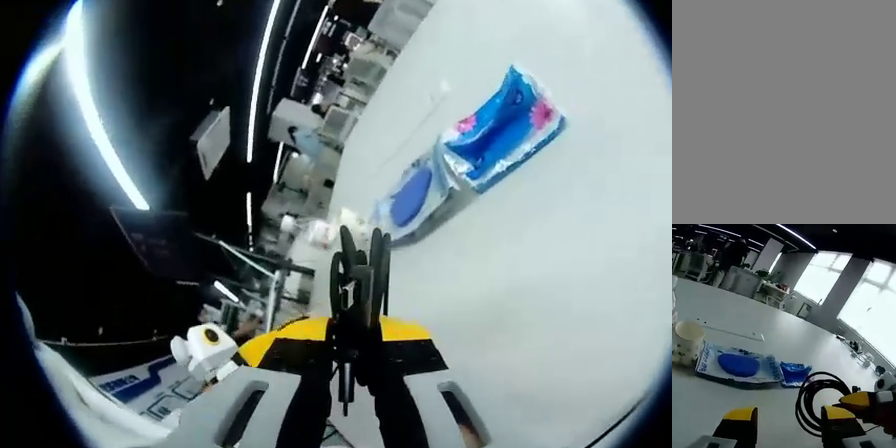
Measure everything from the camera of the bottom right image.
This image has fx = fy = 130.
Input: Find which of the thin white strip seen at (x=732, y=330) and the large blue packet seen at (x=738, y=365) lies farther from the camera.
Output: The thin white strip
Input: Estimate the distance that separates the large blue packet seen at (x=738, y=365) and the paper cup seen at (x=688, y=341). Round it.
Output: 14 cm
Input: camera to the paper cup seen at (x=688, y=341) distance pls
Round it.
Output: 20 cm
Input: I'm wondering how far the small blue packet seen at (x=794, y=373) is from the spot at (x=810, y=249). Round it.
Output: 530 cm
Input: Depth to the small blue packet seen at (x=794, y=373), please. Round it.
Output: 38 cm
Input: In this photo, does the spot at (x=687, y=376) lie less than 8.9 cm from the point the shot was taken from? (Y/N)
Output: N
Input: Give me the depth of the spot at (x=737, y=273). Round it.
Output: 141 cm
